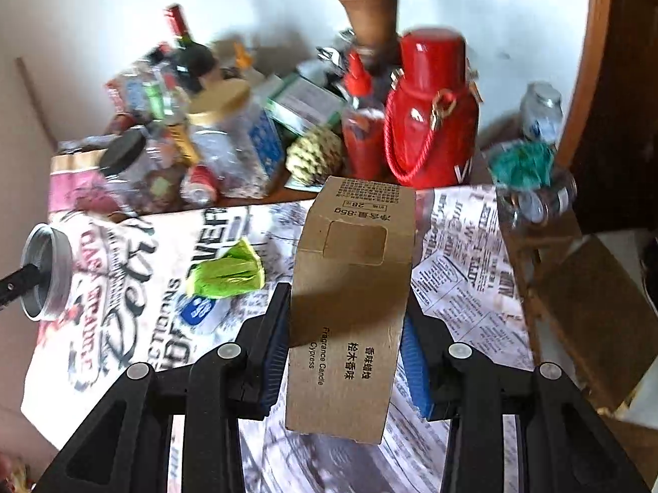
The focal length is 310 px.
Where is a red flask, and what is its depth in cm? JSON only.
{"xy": [429, 111], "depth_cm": 28.8}
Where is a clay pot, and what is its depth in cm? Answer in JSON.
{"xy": [372, 14], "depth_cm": 31.3}
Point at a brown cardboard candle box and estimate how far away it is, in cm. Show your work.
Pixel: (349, 302)
Edge pixels: (291, 301), (403, 317)
Apparent size = sqrt((403 - 291)^2 + (317 - 301)^2) = 113 px
Physical size: about 3.8 cm
Depth = focal length * physical size / apparent size = 310 * 3.8 / 113 = 10.4 cm
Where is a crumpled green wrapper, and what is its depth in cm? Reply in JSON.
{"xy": [226, 272], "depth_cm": 32.7}
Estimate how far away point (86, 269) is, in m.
0.376
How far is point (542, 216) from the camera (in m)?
0.551
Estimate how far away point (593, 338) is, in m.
0.421
